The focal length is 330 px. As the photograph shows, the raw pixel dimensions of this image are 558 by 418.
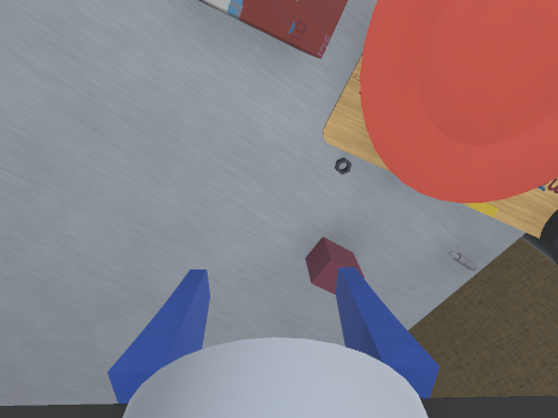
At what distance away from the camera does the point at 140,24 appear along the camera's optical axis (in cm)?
24.2

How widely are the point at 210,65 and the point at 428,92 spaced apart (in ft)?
0.584

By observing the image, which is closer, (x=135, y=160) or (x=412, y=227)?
(x=135, y=160)

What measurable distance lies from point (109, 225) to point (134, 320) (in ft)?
0.420

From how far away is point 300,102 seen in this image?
27.6 centimetres

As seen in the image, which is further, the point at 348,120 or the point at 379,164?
the point at 379,164

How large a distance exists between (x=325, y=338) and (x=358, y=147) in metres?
0.247

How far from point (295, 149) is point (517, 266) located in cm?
64.7

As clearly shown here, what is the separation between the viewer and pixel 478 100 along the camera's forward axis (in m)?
0.280

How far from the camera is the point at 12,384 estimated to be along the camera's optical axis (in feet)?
1.356

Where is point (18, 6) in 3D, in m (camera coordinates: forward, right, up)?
(0.231, -0.184, 0.143)

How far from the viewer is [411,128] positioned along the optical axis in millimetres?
281

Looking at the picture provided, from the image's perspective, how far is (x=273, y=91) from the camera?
27.0 cm

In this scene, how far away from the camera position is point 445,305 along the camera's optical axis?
2.568ft

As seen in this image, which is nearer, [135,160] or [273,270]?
[135,160]

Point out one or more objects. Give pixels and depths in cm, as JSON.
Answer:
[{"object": "plate", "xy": [476, 83], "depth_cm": 27.3}, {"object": "plug", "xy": [463, 261], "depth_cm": 35.8}, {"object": "nut", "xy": [339, 162], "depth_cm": 29.7}, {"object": "block", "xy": [327, 263], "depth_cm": 30.7}]

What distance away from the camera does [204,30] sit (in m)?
0.247

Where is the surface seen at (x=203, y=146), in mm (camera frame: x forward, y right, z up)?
(288, -66, 54)
